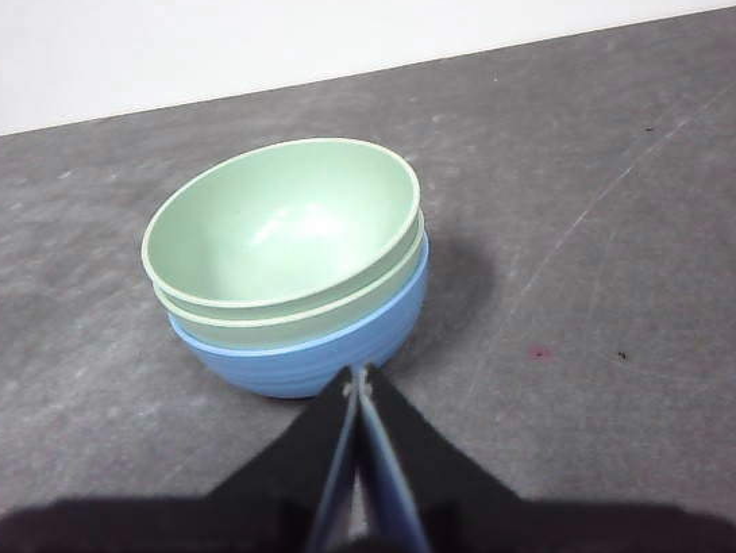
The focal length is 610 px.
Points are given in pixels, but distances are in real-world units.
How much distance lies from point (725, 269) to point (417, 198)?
0.17 metres

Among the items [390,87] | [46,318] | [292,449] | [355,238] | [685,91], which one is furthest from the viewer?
[390,87]

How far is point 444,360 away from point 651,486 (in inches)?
4.29

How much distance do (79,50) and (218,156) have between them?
32.0cm

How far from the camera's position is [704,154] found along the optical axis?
0.41 m

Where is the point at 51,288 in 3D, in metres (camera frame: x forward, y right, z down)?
(0.465, -0.242, 0.009)

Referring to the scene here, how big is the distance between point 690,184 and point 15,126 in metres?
0.87

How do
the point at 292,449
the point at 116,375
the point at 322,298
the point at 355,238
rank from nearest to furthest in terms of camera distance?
the point at 292,449 → the point at 322,298 → the point at 355,238 → the point at 116,375

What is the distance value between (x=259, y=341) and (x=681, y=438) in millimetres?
173

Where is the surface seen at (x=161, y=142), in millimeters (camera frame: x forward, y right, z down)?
(701, -240, -155)

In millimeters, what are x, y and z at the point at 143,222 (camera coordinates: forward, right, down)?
(530, -196, -47)

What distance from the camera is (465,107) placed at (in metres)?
0.58

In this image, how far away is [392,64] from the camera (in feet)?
2.41

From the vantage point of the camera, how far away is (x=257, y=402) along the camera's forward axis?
1.035 ft

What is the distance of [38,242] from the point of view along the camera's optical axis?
54.2 cm

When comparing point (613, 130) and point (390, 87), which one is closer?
point (613, 130)

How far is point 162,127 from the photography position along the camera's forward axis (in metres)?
0.75

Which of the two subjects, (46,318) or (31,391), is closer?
(31,391)

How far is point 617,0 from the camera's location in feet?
2.15

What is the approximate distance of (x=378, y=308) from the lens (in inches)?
10.44

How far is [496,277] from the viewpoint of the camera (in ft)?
1.17

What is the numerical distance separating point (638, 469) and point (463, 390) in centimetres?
8.1

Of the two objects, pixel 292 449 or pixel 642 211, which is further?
pixel 642 211
